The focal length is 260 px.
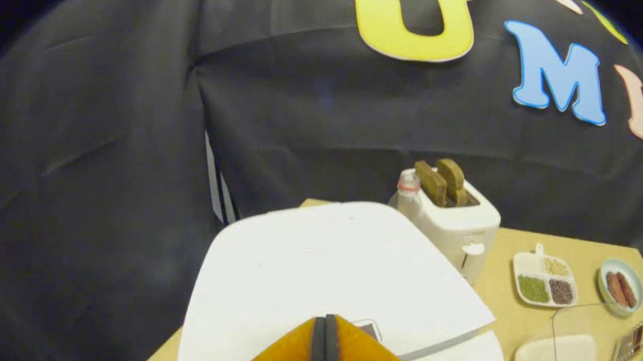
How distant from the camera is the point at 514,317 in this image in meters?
0.288

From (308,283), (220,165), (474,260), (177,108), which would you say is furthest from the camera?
(220,165)

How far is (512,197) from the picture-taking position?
60.8 cm

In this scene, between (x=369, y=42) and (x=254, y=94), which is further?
(x=254, y=94)

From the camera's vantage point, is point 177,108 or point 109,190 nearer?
point 109,190

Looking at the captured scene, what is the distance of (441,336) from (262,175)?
779mm

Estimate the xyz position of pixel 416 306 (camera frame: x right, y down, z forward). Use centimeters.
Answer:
(6.9, 10.0, 15.0)

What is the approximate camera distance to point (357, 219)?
270 mm

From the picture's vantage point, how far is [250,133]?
79.0cm

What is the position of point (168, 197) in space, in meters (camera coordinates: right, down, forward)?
(-0.487, 0.045, 0.702)

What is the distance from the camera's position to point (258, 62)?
693 millimetres

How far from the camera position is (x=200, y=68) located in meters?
0.739

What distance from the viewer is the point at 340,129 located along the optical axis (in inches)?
27.85

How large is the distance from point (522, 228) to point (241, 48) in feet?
3.671

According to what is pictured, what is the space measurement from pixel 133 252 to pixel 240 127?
1.846 feet

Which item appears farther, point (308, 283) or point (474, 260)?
point (474, 260)

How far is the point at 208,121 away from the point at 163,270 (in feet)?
1.959

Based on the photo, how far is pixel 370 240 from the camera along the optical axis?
233 mm

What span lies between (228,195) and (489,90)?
0.999 m

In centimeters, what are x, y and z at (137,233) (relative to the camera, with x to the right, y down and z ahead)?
(-54.8, 15.6, 58.9)

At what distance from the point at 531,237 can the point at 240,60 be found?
104.3 centimetres

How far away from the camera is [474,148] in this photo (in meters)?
0.607

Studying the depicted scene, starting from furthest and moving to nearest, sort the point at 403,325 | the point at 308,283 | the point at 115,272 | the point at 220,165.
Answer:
the point at 220,165 > the point at 115,272 > the point at 308,283 > the point at 403,325
